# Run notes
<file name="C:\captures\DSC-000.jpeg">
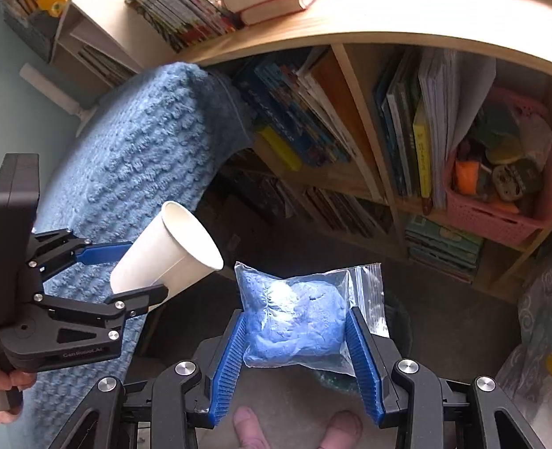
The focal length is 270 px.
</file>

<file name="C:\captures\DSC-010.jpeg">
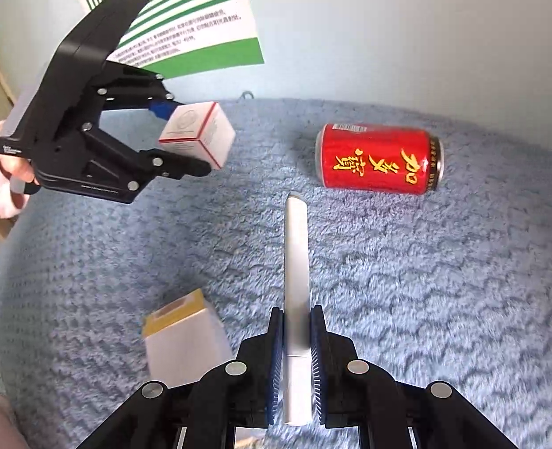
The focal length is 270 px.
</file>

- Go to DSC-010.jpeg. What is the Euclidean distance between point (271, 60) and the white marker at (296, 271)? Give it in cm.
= 39.4
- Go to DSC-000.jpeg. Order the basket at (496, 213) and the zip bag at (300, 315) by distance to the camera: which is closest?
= zip bag
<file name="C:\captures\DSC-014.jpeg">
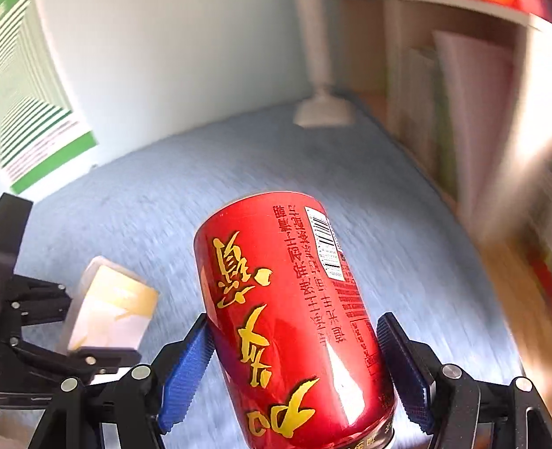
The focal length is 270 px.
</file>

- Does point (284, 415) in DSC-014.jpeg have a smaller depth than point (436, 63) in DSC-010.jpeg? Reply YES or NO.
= YES
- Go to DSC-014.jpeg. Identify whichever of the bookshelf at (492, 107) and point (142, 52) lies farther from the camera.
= point (142, 52)
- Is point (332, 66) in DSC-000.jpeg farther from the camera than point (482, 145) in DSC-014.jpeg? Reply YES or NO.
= YES
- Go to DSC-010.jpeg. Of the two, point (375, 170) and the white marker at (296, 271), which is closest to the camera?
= white marker at (296, 271)
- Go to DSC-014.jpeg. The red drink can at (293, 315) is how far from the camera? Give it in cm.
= 8.6
